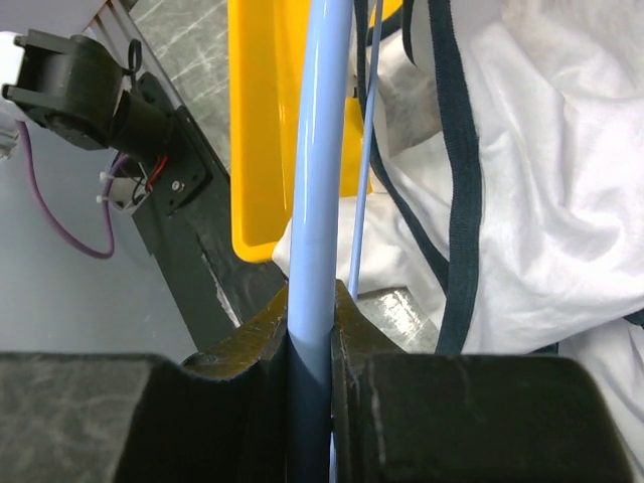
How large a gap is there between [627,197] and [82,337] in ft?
1.765

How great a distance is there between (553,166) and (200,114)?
0.381 metres

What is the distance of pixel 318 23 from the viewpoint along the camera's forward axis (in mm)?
95

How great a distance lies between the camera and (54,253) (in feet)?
1.722

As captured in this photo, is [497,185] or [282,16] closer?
[497,185]

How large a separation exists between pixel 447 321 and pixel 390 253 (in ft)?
0.178

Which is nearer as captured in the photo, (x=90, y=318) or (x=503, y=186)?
(x=503, y=186)

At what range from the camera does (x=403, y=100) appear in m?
0.267

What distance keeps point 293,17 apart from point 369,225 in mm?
279

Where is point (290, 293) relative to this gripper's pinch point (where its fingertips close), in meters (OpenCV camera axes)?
(-0.004, -0.005, -0.054)

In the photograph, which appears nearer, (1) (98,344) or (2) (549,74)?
(2) (549,74)

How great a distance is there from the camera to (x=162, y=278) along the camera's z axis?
0.423 m

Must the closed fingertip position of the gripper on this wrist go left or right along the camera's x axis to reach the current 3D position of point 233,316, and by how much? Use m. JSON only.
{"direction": "left", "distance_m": 0.085}

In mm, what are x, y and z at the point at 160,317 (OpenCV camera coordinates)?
(-179, 83, 414)

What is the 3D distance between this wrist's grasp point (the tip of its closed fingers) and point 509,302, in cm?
11.0

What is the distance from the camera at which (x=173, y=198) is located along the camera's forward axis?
43.2 centimetres

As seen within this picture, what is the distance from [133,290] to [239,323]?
0.158 meters

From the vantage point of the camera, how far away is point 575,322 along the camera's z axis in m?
0.191

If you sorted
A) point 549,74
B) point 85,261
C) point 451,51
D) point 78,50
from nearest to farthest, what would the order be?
point 451,51 → point 549,74 → point 78,50 → point 85,261

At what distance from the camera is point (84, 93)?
1.111ft

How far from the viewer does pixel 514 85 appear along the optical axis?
0.687ft

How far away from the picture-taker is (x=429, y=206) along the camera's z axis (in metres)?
0.227

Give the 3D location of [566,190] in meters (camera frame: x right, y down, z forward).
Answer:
(0.115, -0.024, 0.190)

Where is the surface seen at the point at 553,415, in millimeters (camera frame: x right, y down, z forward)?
(18, 14, 31)

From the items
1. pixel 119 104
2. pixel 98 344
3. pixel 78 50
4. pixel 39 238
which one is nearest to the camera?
pixel 78 50

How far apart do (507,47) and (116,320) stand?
0.456 meters

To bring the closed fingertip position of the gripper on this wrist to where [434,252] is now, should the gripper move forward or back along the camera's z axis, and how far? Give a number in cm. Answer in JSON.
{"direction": "forward", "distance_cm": 8.2}
